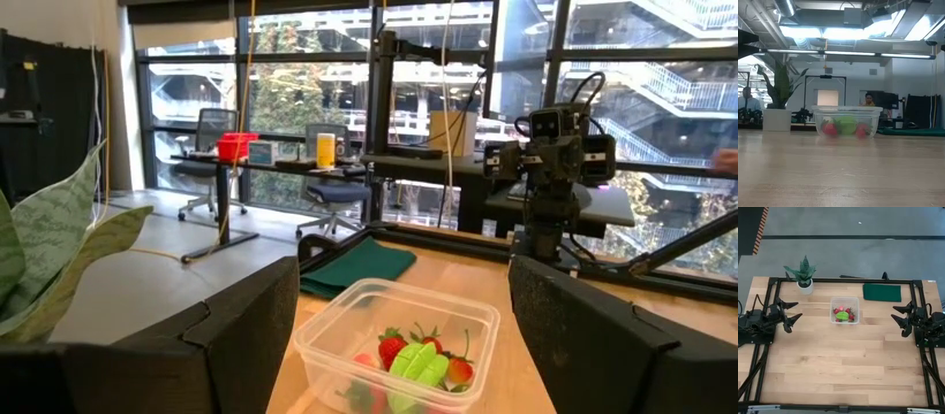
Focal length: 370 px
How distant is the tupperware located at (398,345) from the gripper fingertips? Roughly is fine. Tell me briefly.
Estimated at 318 mm.

